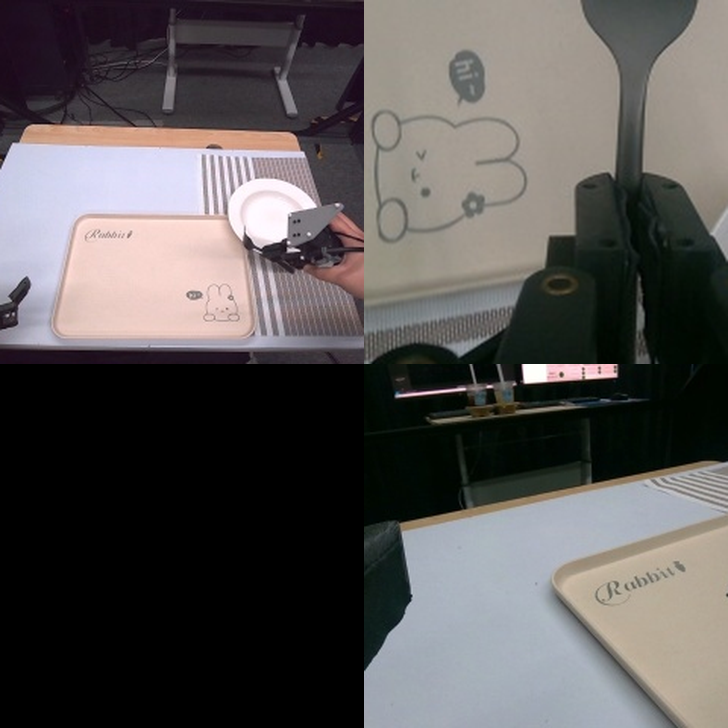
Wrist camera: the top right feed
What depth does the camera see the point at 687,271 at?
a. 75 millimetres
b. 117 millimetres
a
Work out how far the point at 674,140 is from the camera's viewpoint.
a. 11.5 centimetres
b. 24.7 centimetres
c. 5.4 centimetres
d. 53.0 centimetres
b
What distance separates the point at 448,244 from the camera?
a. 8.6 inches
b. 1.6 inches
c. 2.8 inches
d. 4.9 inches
a
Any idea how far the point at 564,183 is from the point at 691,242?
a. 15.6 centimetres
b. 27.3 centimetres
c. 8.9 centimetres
a
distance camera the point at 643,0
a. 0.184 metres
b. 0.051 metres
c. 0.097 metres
c
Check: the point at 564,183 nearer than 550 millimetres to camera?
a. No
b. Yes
b
